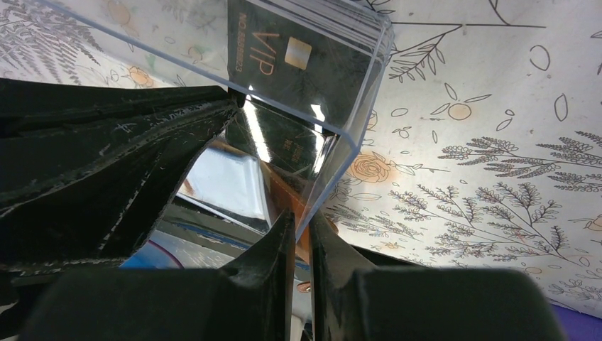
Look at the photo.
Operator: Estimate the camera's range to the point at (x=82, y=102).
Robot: 9.4 centimetres
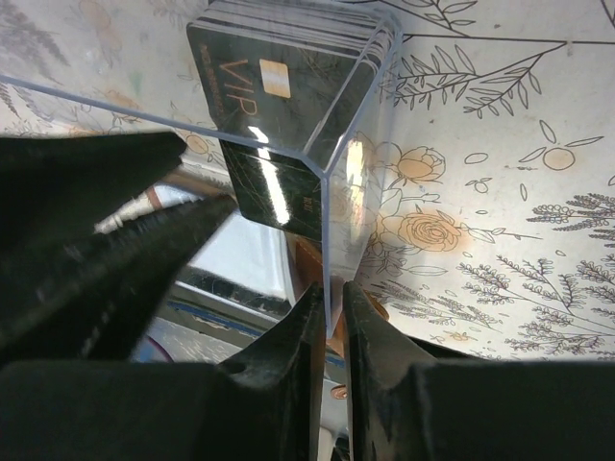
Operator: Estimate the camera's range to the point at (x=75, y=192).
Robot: 12.7 centimetres
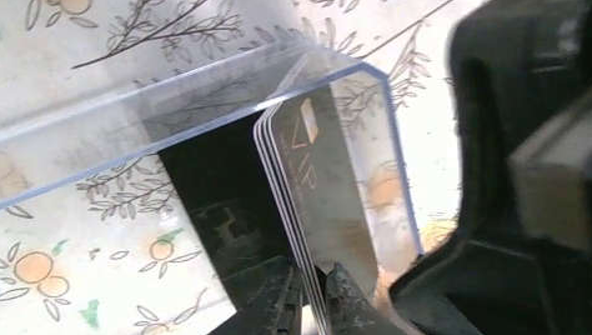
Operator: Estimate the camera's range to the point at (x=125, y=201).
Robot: 18.8 centimetres
